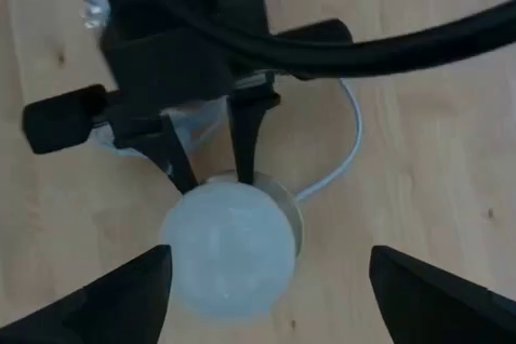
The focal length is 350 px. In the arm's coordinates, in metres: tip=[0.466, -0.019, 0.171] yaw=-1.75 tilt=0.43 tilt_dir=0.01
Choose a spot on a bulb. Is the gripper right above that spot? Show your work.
Bulb: pixel (229, 249)
Where the gripper would land: (268, 244)
Gap right in the image ≈ -0.017 m
Gap up in the image ≈ -0.002 m
Image right, in the arm's axes = (cos(yaw), sin(yaw)) = (cos(-1.75), sin(-1.75)) = (-0.178, -0.984)
Image up, in the arm's axes = (-sin(yaw), cos(yaw)) = (0.984, -0.178)
Move = gap right · image right + gap up · image up = -0.017 · (-0.178, -0.984) + (-0.002) · (0.984, -0.178) = (0.001, 0.017) m
New position = tip + move = (0.466, -0.019) + (0.001, 0.017) = (0.467, -0.002) m
Length of the move = √(0.001² + 0.017²) = 0.017 m
Lined up (within 0.02 m)? 0.017 < 0.02, so yes
